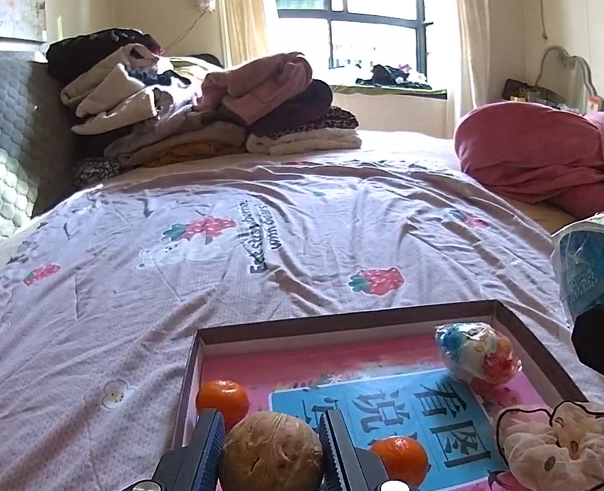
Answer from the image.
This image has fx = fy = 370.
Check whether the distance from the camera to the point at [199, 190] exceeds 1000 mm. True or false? false
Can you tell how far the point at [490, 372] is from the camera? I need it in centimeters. 24.6 cm
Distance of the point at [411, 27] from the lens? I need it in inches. 120.5 in
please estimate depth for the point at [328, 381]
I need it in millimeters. 287 mm
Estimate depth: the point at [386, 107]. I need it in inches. 108.2 in
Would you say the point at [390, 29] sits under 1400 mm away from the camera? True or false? false
